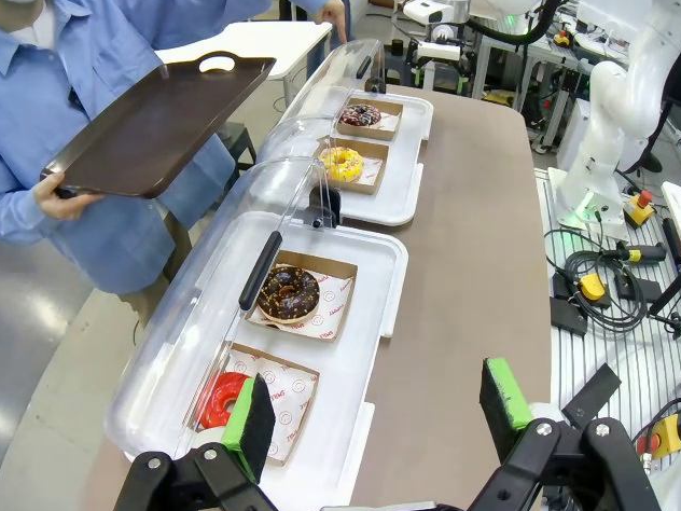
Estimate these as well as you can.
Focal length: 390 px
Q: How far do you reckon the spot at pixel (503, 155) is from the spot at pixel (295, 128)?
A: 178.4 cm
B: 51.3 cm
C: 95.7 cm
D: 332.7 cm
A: B: 51.3 cm
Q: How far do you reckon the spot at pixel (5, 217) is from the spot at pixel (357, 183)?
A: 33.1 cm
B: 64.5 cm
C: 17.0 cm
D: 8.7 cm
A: B: 64.5 cm
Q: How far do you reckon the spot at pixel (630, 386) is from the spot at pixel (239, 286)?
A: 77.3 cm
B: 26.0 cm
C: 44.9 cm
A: A: 77.3 cm
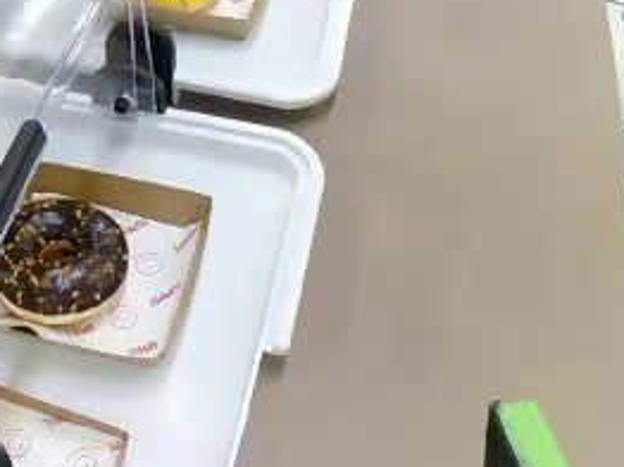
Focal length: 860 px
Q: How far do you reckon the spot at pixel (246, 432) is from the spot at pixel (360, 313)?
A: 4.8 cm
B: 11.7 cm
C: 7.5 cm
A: B: 11.7 cm
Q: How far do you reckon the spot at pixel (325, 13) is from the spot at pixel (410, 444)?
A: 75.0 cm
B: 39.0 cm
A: B: 39.0 cm
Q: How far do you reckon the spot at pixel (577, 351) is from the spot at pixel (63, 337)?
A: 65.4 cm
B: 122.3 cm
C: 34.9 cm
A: C: 34.9 cm
